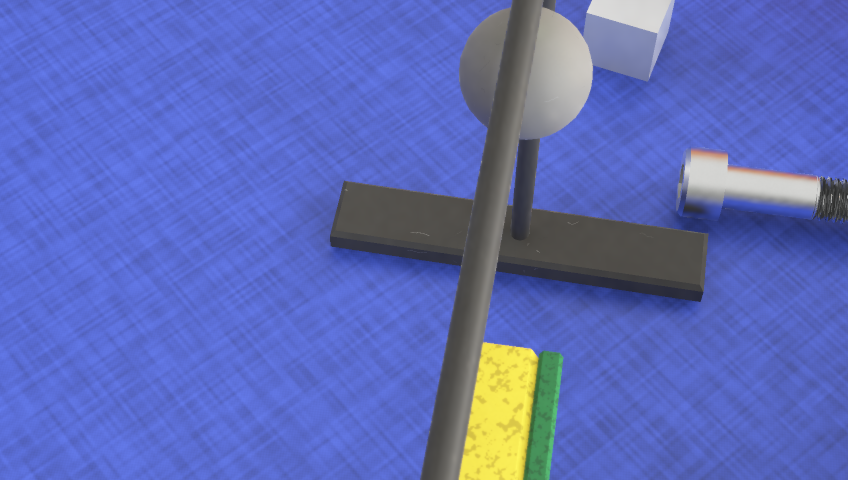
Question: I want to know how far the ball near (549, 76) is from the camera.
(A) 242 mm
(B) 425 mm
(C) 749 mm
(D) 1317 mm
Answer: (B) 425 mm

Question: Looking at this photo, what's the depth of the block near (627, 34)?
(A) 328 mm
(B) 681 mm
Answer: (B) 681 mm

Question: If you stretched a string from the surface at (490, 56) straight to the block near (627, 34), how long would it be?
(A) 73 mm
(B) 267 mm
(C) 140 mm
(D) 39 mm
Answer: (B) 267 mm

